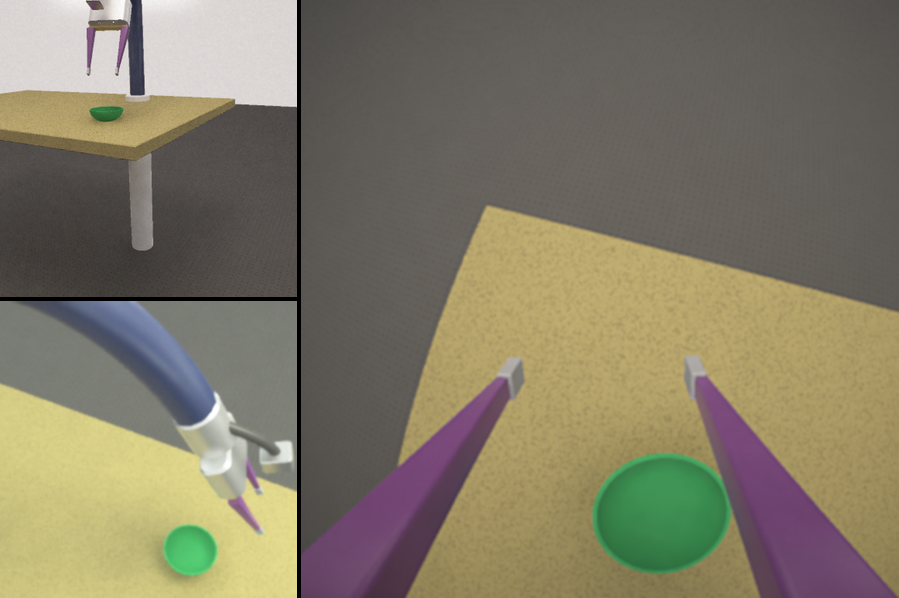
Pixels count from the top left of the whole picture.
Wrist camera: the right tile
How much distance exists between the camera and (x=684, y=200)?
37.59 inches

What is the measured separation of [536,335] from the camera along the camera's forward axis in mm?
265

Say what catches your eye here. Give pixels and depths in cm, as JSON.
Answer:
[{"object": "bowl", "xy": [661, 513], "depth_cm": 22.5}]

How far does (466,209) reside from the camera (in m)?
0.993

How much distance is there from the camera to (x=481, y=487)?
24.1cm

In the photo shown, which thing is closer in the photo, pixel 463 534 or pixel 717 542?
pixel 717 542

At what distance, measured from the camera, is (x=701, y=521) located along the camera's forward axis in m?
0.217

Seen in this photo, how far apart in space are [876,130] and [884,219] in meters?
0.402

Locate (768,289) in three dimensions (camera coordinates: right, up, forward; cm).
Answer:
(12.9, 0.5, 26.1)

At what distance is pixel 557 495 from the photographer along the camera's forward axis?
23.7cm

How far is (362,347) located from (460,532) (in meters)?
0.896

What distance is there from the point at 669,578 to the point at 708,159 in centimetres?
102.1

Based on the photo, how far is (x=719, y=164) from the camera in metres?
0.977

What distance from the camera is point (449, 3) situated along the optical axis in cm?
131.1

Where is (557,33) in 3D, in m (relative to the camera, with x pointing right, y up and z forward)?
(-0.188, 1.029, 1.167)

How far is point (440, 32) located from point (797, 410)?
1848 mm
